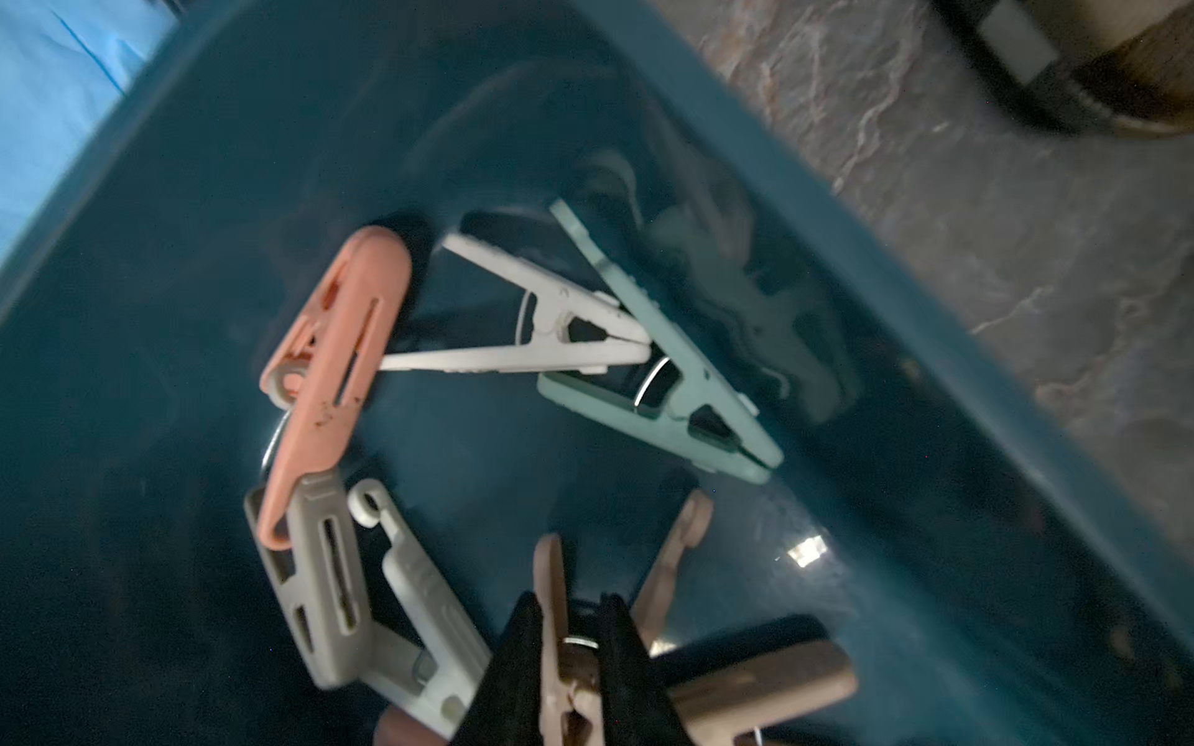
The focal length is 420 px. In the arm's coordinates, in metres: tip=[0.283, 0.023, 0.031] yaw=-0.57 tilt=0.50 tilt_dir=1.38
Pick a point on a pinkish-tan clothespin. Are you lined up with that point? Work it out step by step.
Pinkish-tan clothespin: at (553, 580)
Spot straight below the gripper: (591, 574)
Error right in the picture ≈ -0.009 m
Error up in the picture ≈ 0.000 m
Picture right, in the arm's axes = (cos(yaw), sin(yaw)) = (cos(-0.57), sin(-0.57)) = (0.842, -0.540)
Picture up, in the arm's axes = (-sin(yaw), cos(yaw)) = (0.540, 0.842)
Move = error right × picture right + error up × picture up = -0.009 × (0.842, -0.540) + 0.000 × (0.540, 0.842) = (-0.008, 0.005) m
Target = tip + move = (0.283, 0.023) + (-0.008, 0.005) = (0.275, 0.028) m
Length of the move = √((-0.008)² + 0.005²) = 0.009 m
Lined up (within 0.02 m)? 0.009 < 0.02, so yes
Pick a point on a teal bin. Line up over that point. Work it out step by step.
Teal bin: at (194, 194)
Spot straight below the gripper: (591, 574)
Error right in the picture ≈ -0.061 m
Error up in the picture ≈ 0.078 m
Picture right, in the arm's axes = (cos(yaw), sin(yaw)) = (cos(-0.57), sin(-0.57)) = (0.842, -0.540)
Picture up, in the arm's axes = (-sin(yaw), cos(yaw)) = (0.540, 0.842)
Move = error right × picture right + error up × picture up = -0.061 × (0.842, -0.540) + 0.078 × (0.540, 0.842) = (-0.009, 0.099) m
Target = tip + move = (0.283, 0.023) + (-0.009, 0.099) = (0.274, 0.122) m
Length of the move = √((-0.009)² + 0.099²) = 0.099 m
Already lined up (within 0.02 m)? 0.099 ≥ 0.02, so no
